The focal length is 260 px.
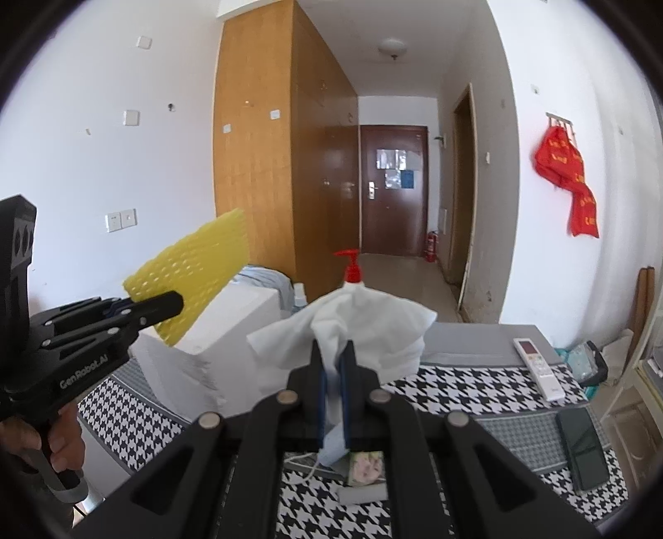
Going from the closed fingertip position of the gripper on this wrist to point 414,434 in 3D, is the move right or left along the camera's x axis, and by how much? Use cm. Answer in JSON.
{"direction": "right", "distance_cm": 2.2}

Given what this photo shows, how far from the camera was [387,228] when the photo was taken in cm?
374.0

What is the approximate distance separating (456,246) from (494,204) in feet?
4.096

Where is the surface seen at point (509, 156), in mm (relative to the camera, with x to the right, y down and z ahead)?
(987, -699, 1031)

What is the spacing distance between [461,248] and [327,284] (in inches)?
60.06

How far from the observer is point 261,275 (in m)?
1.485

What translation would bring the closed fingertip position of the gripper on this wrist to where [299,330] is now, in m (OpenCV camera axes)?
(-0.018, -0.011, 0.003)

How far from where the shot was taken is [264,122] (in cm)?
126.6

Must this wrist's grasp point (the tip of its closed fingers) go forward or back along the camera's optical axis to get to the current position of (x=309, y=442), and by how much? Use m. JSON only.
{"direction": "back", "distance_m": 0.063}

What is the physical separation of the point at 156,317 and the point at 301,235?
1.507 metres

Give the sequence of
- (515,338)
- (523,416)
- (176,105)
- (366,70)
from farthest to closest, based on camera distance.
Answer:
(366,70)
(176,105)
(515,338)
(523,416)

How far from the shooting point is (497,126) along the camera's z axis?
109.2 centimetres

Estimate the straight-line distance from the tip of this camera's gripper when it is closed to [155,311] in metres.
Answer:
0.118

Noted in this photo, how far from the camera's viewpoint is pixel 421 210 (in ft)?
11.533

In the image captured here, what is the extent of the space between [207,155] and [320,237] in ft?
3.526

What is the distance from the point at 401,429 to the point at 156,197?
1.459 meters

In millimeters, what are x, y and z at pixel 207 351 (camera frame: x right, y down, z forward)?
(-122, 68, 220)

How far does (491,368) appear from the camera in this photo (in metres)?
0.385

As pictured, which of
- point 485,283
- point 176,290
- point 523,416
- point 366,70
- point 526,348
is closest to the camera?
point 176,290

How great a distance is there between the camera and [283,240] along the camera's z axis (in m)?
1.513

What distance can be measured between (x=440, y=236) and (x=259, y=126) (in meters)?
2.784

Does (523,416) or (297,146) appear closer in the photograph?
(523,416)

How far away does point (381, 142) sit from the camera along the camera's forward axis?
3.304 metres

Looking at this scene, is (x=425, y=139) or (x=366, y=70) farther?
(x=425, y=139)

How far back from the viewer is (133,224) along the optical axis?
0.939m

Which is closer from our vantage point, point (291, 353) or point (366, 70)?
point (291, 353)

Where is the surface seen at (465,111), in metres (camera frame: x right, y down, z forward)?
(1.299, -1.664, 1.800)
